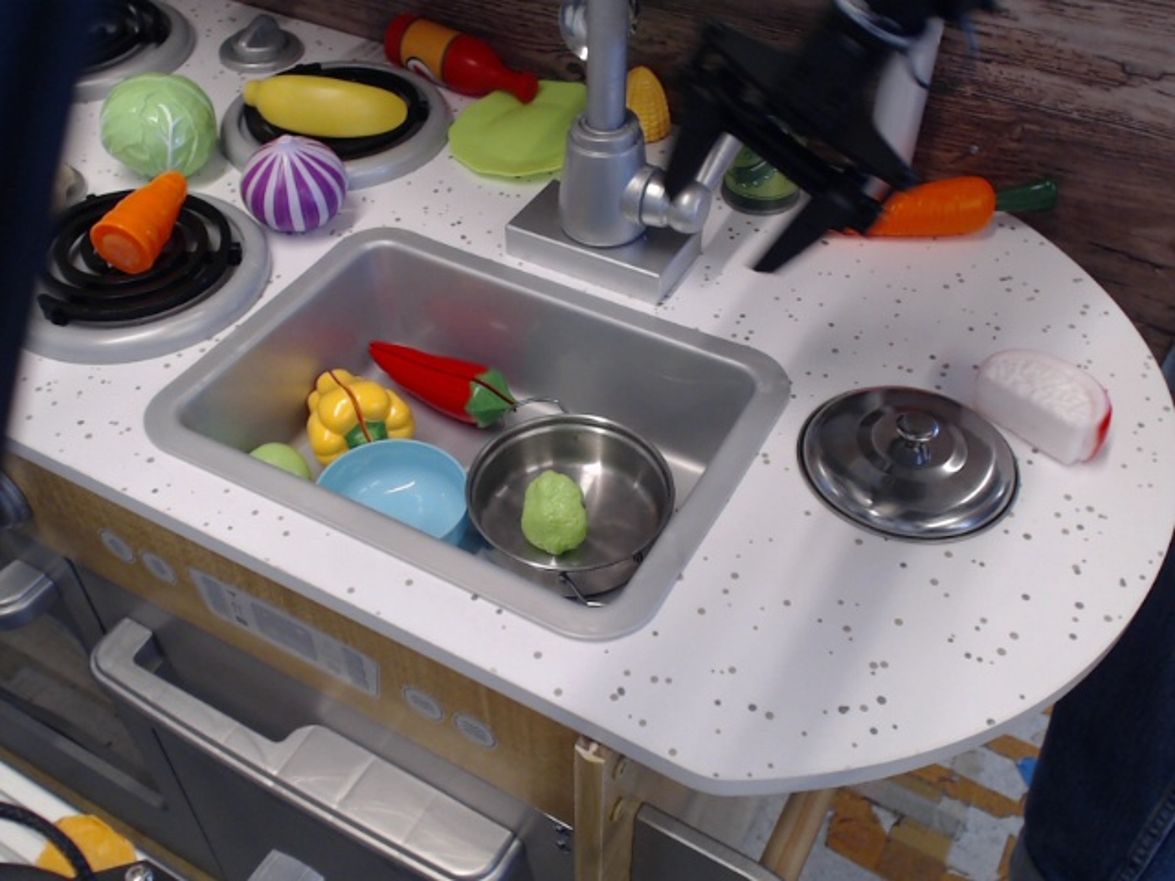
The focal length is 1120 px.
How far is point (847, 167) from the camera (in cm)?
44.2
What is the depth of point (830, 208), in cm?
42.7
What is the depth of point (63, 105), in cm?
13.6
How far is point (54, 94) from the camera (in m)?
0.134
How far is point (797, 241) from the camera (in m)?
0.442
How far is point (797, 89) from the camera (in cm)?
40.9
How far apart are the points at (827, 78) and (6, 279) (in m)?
0.324
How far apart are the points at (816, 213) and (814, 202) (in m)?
0.005
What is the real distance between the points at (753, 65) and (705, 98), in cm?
2.1
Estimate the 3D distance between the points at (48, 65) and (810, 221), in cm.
34.0
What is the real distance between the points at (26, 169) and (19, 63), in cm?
1.3
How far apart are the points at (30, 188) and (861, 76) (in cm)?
32.1
